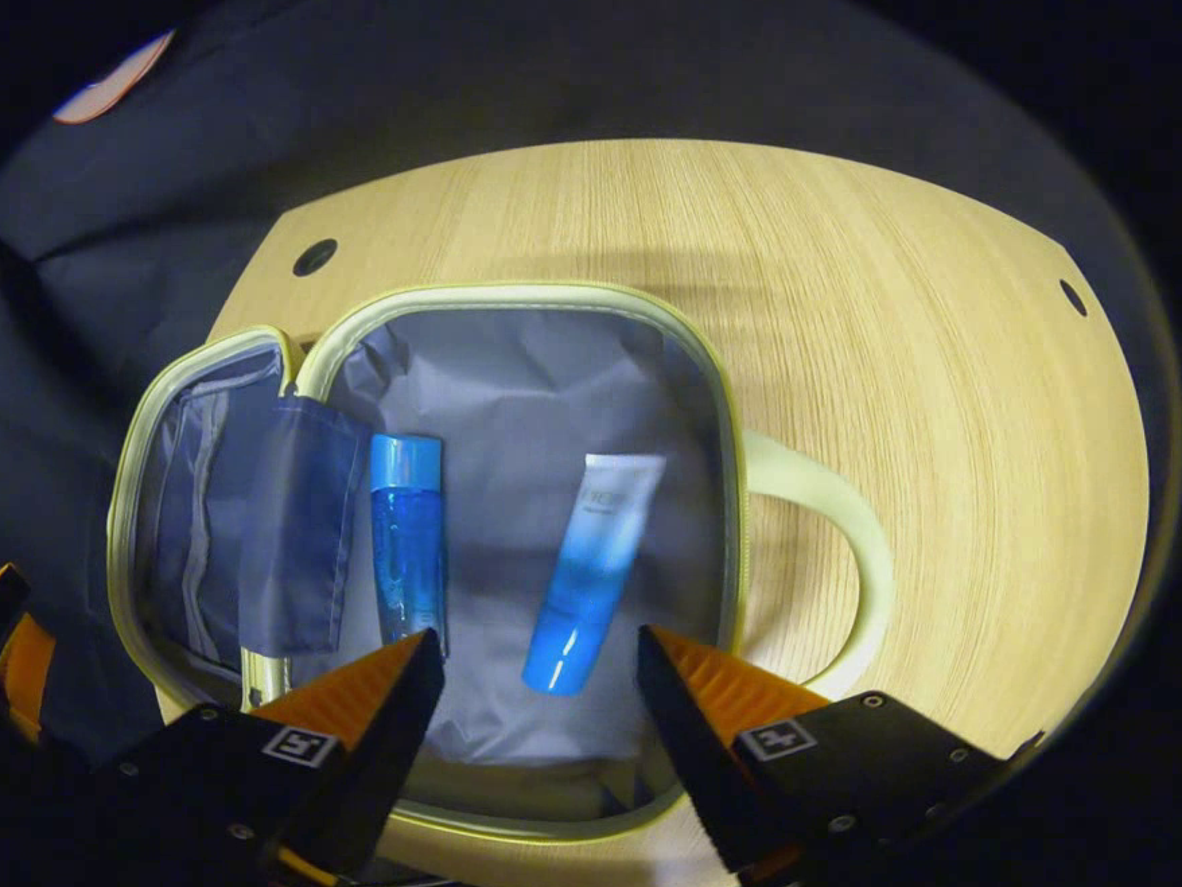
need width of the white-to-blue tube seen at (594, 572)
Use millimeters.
about 34 mm
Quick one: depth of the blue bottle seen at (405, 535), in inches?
about 8.5 in
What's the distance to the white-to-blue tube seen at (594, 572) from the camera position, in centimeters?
about 19.2 cm
